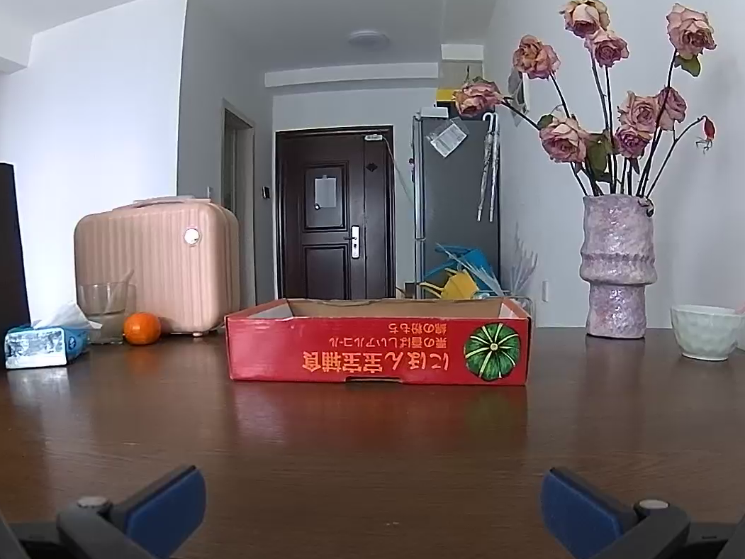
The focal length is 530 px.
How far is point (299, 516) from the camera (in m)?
0.275
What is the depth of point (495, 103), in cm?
73.4
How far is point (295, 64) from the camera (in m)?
4.377
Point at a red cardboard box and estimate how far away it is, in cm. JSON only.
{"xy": [378, 351], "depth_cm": 54.3}
